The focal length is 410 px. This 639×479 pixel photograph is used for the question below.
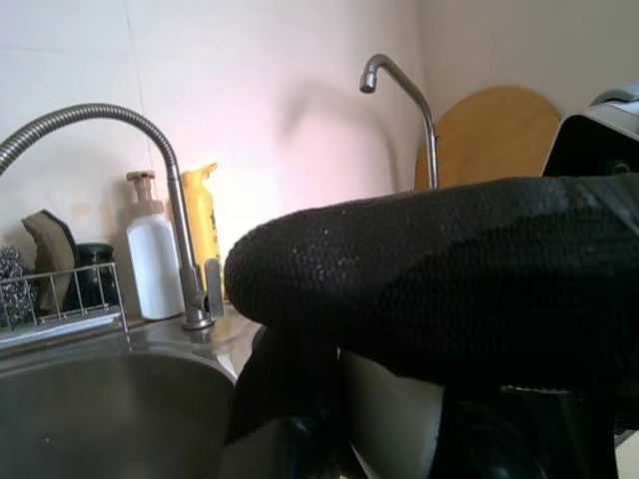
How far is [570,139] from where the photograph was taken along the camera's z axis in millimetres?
133

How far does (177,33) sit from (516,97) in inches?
21.38

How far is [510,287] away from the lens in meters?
0.054

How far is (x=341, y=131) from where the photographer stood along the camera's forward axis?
2.414 feet

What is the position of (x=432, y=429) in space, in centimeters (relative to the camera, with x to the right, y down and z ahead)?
(1.7, 2.9, 6.2)

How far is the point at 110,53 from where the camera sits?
0.535 metres

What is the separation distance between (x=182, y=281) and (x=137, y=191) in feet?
0.452

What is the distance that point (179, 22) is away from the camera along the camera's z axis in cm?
58.1

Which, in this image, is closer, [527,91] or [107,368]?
[107,368]

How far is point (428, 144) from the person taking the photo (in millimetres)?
727

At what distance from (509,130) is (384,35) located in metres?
0.313

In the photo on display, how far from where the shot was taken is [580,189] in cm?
5.8

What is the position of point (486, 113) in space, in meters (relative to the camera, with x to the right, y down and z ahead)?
(0.293, -0.227, 0.721)

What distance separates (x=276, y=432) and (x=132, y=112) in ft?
1.464

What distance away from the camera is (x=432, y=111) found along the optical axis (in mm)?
831

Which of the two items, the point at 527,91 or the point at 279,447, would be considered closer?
the point at 279,447

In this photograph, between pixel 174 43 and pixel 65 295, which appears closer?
pixel 65 295

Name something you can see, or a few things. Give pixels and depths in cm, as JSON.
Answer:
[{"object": "spoon", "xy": [388, 418], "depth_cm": 6.5}]
